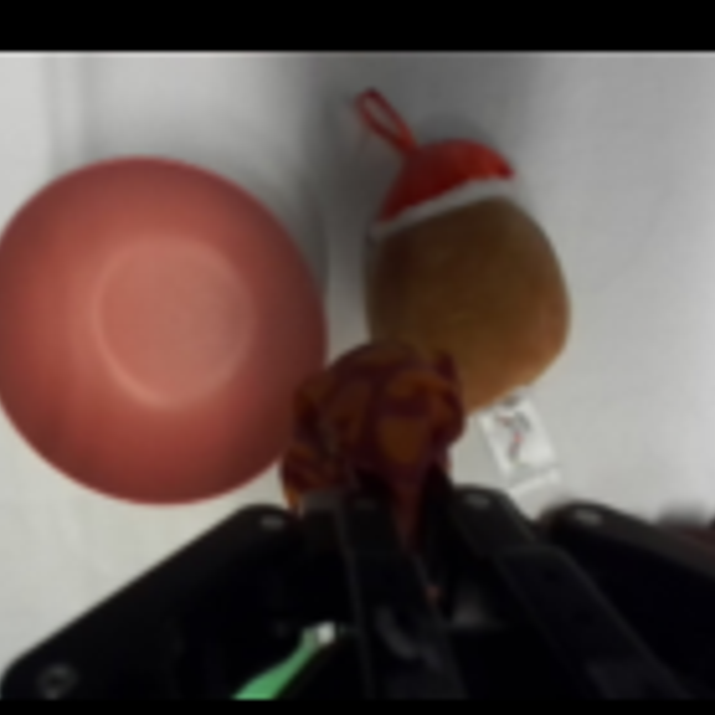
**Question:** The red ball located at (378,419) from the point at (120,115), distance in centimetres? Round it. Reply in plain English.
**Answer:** As the crow flies, the red ball located at (378,419) to the point at (120,115) is 27 cm.

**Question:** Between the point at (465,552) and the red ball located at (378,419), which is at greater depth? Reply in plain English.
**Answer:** Between the point at (465,552) and the red ball located at (378,419), the greater distance from the camera belongs to the red ball located at (378,419).

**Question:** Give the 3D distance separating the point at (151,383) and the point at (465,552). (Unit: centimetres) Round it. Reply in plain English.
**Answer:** The distance separating the point at (151,383) and the point at (465,552) is roughly 29 cm.

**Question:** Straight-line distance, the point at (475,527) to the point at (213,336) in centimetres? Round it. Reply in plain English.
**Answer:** Measured point to point, the point at (475,527) and the point at (213,336) are 27 cm apart.

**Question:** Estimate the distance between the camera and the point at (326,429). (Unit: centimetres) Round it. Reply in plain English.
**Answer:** Looking through the camera, the point at (326,429) is about 15 cm away.

